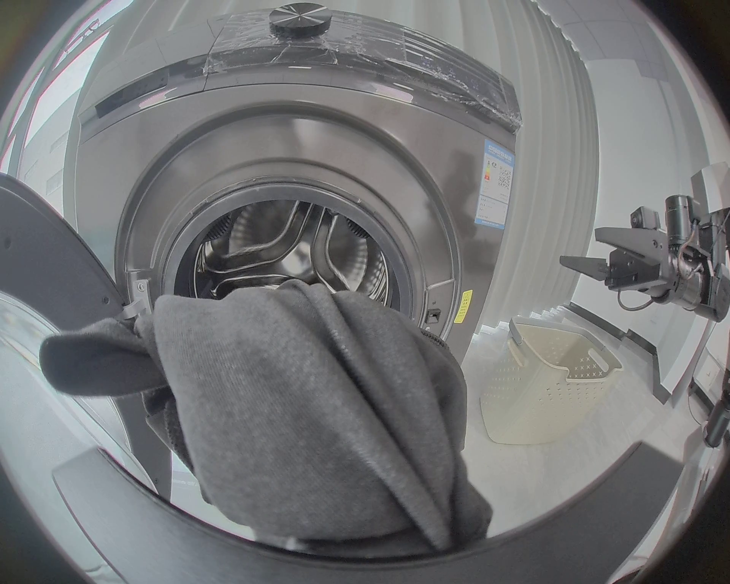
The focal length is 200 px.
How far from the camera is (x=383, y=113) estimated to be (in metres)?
0.147

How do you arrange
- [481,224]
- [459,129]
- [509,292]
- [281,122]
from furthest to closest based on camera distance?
1. [509,292]
2. [481,224]
3. [459,129]
4. [281,122]

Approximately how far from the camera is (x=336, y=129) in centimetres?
14.9

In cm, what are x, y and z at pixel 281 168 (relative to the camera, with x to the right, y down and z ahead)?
(-7.6, -11.3, 15.6)

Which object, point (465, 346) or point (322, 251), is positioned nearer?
point (465, 346)

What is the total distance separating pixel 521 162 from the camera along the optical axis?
2.185 feet

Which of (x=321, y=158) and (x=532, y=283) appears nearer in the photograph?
(x=321, y=158)

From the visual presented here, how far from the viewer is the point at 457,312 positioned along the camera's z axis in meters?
0.273

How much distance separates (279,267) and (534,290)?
1.507 meters

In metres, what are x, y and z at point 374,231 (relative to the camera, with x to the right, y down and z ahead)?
(0.011, -0.063, 0.202)

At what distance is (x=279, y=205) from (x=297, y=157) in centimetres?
31.3

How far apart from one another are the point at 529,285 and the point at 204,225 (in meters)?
1.514

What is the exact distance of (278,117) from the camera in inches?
5.16

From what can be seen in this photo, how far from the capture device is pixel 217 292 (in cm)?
45.0

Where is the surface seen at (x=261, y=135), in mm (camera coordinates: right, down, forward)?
(-92, -140, 136)

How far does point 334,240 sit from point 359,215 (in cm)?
30.7

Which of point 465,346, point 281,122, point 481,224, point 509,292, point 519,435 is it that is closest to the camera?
point 281,122

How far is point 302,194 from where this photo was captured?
16.8cm

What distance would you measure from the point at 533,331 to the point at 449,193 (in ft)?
2.063

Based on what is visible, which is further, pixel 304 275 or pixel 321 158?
pixel 304 275

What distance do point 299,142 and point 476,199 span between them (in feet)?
0.679

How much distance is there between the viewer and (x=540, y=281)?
1055mm

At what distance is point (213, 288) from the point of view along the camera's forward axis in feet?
1.445
